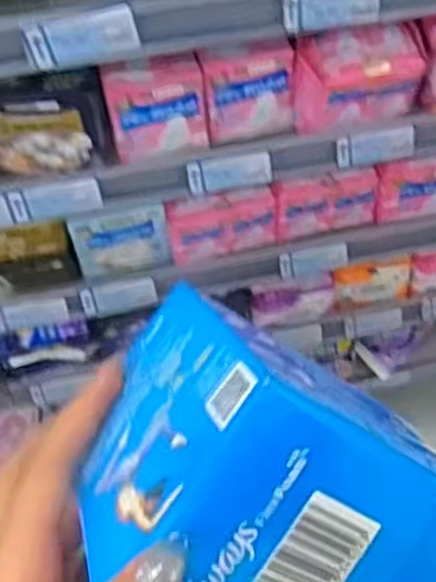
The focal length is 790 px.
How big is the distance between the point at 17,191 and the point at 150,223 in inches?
7.17

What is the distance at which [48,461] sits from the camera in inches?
10.86

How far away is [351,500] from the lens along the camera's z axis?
237 millimetres

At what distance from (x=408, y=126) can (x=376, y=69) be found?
0.347ft

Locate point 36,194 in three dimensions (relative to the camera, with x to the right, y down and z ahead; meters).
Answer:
(-0.193, -0.104, 0.875)

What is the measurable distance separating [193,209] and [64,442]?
2.421 ft

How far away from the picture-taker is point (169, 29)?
2.399 feet

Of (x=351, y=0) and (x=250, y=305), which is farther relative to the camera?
(x=250, y=305)

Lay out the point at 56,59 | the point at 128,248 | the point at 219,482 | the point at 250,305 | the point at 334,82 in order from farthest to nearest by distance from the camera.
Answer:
the point at 250,305
the point at 128,248
the point at 334,82
the point at 56,59
the point at 219,482

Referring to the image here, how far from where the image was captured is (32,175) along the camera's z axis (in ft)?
2.87

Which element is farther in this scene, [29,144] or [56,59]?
[29,144]

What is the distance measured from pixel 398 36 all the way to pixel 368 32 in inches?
1.26

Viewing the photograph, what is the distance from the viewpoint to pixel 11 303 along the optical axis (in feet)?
3.35

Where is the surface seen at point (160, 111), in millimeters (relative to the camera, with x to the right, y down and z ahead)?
(-58, -186, 827)

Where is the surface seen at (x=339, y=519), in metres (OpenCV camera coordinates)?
(0.037, 0.069, 0.239)

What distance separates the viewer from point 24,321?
3.421 feet

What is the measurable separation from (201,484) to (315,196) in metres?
0.83

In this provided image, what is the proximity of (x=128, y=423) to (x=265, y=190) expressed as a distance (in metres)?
0.76

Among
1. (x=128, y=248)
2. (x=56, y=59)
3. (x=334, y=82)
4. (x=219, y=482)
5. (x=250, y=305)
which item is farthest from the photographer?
(x=250, y=305)

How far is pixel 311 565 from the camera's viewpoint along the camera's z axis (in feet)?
0.79

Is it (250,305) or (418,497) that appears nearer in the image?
(418,497)

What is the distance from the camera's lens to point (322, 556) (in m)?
0.24

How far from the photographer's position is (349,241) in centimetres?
108.2
